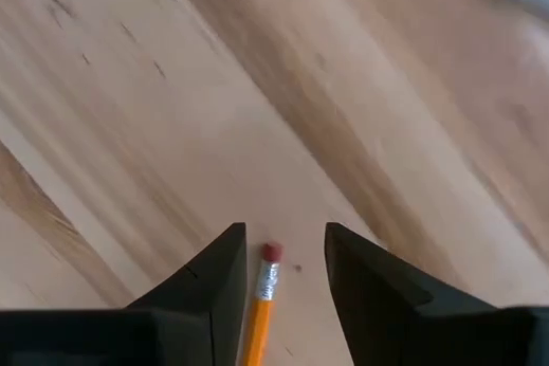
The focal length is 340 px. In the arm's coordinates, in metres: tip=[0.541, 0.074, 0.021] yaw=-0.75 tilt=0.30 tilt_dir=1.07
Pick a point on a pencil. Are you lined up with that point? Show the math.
Pencil: at (259, 314)
Going straight down, the gripper lands at: (290, 224)
Error right in the picture: about -0.012 m
Error up in the picture: about -0.034 m
Picture right, in the arm's axes = (cos(yaw), sin(yaw)) = (cos(-0.75), sin(-0.75)) = (0.732, -0.682)
Picture up, in the arm's axes = (-sin(yaw), cos(yaw)) = (0.682, 0.732)
Move = error right * picture right + error up * picture up = -0.012 * (0.732, -0.682) + (-0.034) * (0.682, 0.732) = (-0.032, -0.017) m
Target = tip + move = (0.541, 0.074) + (-0.032, -0.017) = (0.509, 0.057) m
Length of the move = sqrt((-0.032)^2 + (-0.017)^2) = 0.036 m
Lined up (within 0.02 m)? 0.036 >= 0.02, so no
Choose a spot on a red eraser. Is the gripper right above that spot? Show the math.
Red eraser: at (271, 255)
Going straight down, the gripper lands at: (290, 224)
Error right in the picture: about -0.007 m
Error up in the picture: about -0.011 m
Picture right, in the arm's axes = (cos(yaw), sin(yaw)) = (cos(-0.75), sin(-0.75)) = (0.732, -0.682)
Picture up, in the arm's axes = (-sin(yaw), cos(yaw)) = (0.682, 0.732)
Move = error right * picture right + error up * picture up = -0.007 * (0.732, -0.682) + (-0.011) * (0.682, 0.732) = (-0.013, -0.003) m
Target = tip + move = (0.541, 0.074) + (-0.013, -0.003) = (0.528, 0.071) m
Length of the move = sqrt((-0.013)^2 + (-0.003)^2) = 0.013 m
Lined up (within 0.02 m)? 0.013 < 0.02, so yes
